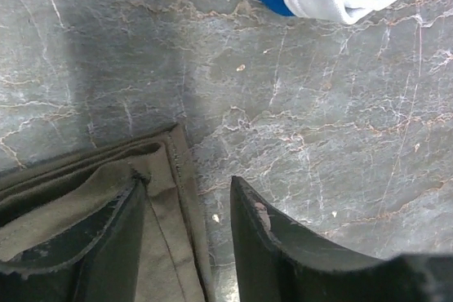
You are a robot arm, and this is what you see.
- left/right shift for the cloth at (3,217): Left by 0.072 m
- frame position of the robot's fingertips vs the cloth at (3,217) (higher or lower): Higher
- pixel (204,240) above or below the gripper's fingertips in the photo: Below
